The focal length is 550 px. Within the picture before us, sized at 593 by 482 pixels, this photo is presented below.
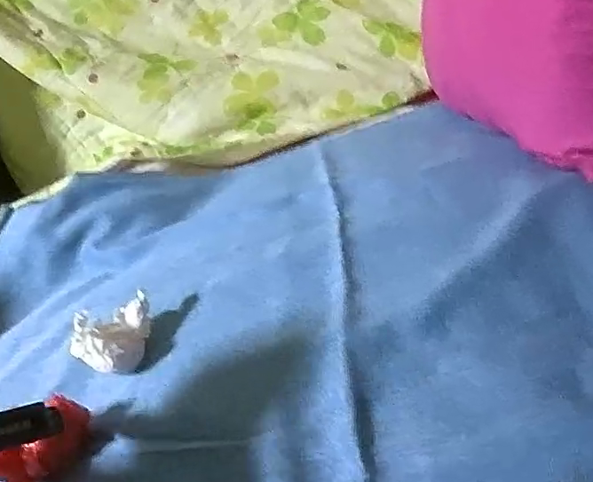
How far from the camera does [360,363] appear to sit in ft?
0.960

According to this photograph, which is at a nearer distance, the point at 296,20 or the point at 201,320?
the point at 201,320

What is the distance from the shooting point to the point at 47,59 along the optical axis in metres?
0.896

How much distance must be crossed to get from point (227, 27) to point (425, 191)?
24.46 inches

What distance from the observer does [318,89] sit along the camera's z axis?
850 millimetres

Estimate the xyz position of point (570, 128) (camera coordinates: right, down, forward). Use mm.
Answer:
(222, -103, 402)

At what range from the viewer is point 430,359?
279 millimetres

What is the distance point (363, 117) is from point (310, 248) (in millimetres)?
428

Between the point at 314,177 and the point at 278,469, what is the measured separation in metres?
0.380

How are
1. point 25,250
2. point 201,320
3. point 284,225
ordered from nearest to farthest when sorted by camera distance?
point 201,320
point 284,225
point 25,250

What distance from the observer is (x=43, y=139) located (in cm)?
105.8

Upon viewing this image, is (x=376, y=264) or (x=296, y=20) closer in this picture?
(x=376, y=264)

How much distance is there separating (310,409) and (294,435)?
1.8 cm

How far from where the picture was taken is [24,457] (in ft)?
0.988

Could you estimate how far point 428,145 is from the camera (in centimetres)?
57.2

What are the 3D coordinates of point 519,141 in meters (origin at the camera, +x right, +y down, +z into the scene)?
(0.200, -0.098, 0.462)

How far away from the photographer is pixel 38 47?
2.963 ft

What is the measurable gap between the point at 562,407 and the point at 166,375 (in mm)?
259

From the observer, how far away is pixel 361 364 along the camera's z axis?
11.46 inches

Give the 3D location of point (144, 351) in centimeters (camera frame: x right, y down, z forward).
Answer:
(-11.8, 8.5, 40.6)

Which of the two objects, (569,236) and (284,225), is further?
(284,225)

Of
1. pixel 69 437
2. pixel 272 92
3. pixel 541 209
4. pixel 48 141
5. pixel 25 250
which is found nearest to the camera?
pixel 69 437

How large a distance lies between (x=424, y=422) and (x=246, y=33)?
0.829 m
